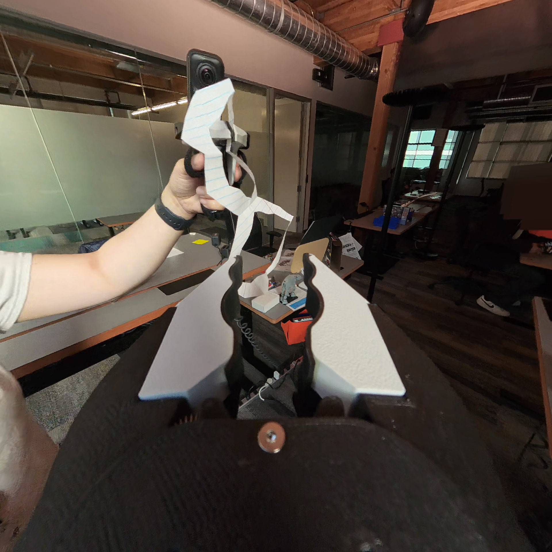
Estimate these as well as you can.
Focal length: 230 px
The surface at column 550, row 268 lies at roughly 2.031 m from the camera.
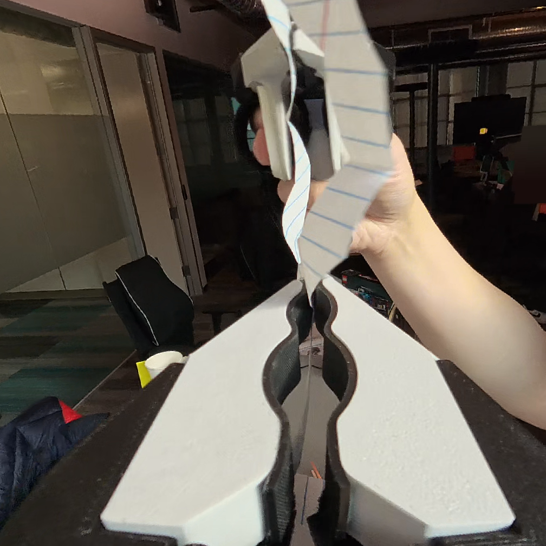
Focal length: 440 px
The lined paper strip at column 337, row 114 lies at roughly 0.116 m from the camera.
